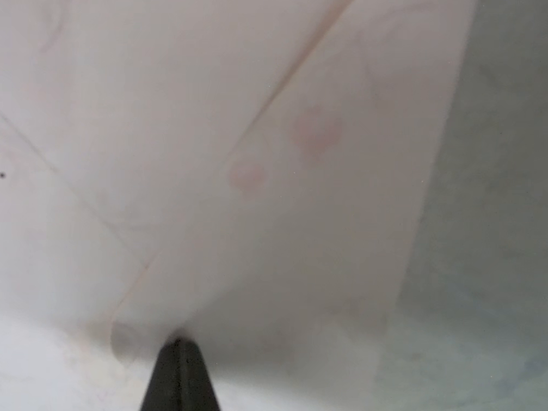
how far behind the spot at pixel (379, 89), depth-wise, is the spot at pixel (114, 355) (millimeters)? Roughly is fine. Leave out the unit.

25

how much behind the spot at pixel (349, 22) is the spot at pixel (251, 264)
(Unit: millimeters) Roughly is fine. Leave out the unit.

22

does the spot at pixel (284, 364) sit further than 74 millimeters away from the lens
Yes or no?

Yes.

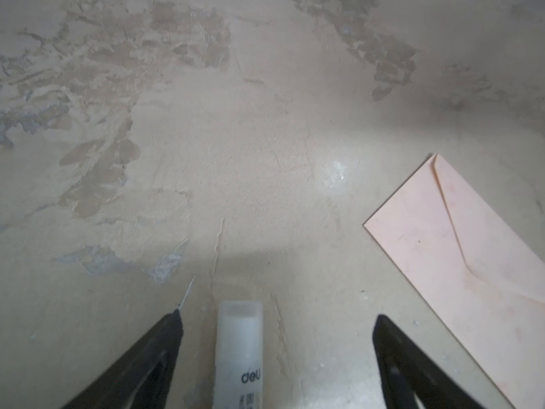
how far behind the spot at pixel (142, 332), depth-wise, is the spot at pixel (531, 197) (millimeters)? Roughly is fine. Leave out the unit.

93

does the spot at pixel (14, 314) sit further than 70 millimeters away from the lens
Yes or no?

Yes.

